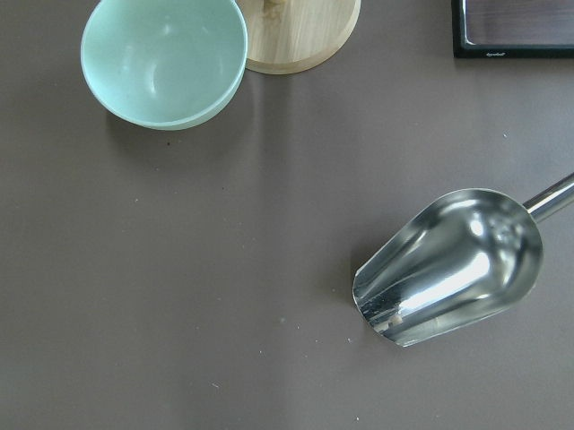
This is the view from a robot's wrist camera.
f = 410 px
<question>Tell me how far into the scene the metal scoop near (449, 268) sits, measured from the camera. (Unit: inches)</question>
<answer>12.7in</answer>
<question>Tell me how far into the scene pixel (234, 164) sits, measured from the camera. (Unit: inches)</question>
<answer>14.8in</answer>
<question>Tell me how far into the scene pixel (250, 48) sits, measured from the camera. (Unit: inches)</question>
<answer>14.9in</answer>
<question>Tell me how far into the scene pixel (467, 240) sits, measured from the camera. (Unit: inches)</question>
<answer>12.4in</answer>
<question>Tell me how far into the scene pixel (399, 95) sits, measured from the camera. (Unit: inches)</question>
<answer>14.9in</answer>
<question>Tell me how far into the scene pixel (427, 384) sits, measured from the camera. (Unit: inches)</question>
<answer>13.5in</answer>
